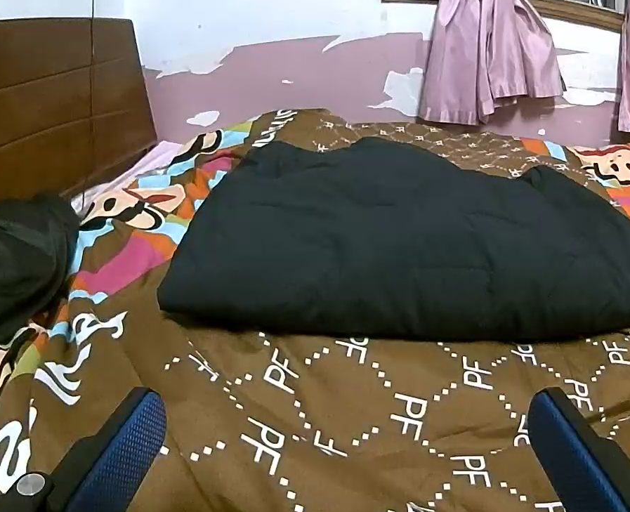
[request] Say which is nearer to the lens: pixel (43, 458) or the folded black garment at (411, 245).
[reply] It looks like pixel (43, 458) is nearer.
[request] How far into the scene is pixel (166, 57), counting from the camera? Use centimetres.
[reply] Depth: 142.8 centimetres.
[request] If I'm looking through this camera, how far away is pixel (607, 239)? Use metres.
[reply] 0.401 metres from the camera.
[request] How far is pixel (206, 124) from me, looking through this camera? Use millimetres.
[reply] Looks like 1543 millimetres.
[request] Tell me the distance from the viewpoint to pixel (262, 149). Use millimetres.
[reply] Its depth is about 538 millimetres.
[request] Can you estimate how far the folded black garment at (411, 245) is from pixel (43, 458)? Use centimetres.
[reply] approx 31.1 centimetres
